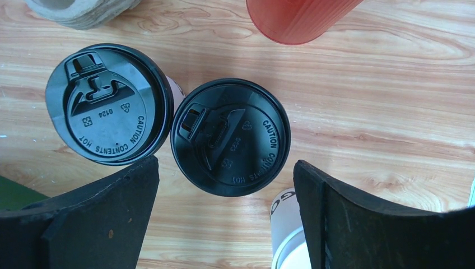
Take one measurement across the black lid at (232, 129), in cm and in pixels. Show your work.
Physical size ~ 8.5 cm
Opposite edges: (216, 194), (245, 80)
Size in pixels = sqrt((245 - 216)**2 + (194 - 80)**2) = 118 px
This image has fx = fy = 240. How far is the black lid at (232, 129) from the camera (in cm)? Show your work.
Depth = focal length * physical size / size in pixels = 240 * 8.5 / 118 = 17.3 cm
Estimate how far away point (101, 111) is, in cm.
16.8
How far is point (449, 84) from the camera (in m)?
0.280
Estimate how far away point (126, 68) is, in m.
0.158
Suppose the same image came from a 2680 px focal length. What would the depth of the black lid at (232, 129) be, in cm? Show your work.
Depth = focal length * physical size / size in pixels = 2680 * 8.5 / 118 = 193.1 cm
